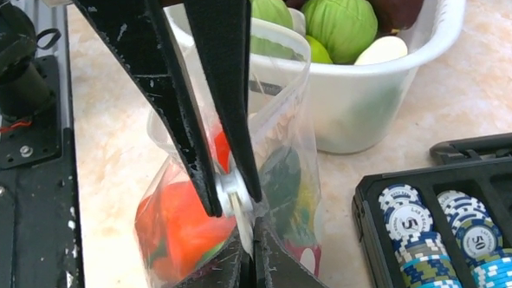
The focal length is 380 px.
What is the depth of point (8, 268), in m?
0.364
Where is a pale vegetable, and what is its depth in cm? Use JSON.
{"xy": [387, 49], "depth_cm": 44.4}
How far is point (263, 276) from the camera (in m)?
0.090
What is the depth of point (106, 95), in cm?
50.7
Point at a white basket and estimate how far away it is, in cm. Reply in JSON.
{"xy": [357, 92], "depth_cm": 31.8}
